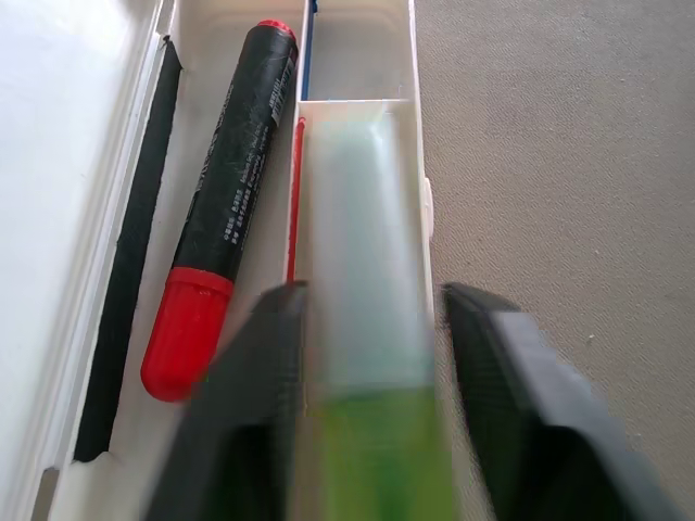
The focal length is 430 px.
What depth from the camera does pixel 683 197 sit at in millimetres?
132

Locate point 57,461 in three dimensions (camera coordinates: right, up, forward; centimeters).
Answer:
(-7.1, -4.9, 10.4)

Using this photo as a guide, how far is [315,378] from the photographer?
10.3 cm

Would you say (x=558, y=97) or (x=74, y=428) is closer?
(x=74, y=428)

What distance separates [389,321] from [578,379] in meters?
0.046

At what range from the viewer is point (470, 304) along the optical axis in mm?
96

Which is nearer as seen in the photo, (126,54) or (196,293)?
(196,293)

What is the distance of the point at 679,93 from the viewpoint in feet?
0.481

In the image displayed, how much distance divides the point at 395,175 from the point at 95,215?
0.090 m

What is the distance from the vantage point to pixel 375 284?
0.364 feet

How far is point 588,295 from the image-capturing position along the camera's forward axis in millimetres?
123

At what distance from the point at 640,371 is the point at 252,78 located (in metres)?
0.140

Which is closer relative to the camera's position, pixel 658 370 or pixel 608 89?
pixel 658 370

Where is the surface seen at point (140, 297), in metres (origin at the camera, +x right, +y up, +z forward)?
(-0.061, -0.011, 0.125)

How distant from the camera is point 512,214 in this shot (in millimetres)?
135

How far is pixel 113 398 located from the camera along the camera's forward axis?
0.375 feet

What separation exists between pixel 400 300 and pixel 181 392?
2.32 inches

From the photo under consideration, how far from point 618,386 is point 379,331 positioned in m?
0.068

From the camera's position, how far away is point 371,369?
0.099 metres

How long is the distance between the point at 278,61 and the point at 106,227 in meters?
0.074

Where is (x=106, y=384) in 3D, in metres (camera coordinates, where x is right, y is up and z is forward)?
(-0.064, -0.033, 0.113)
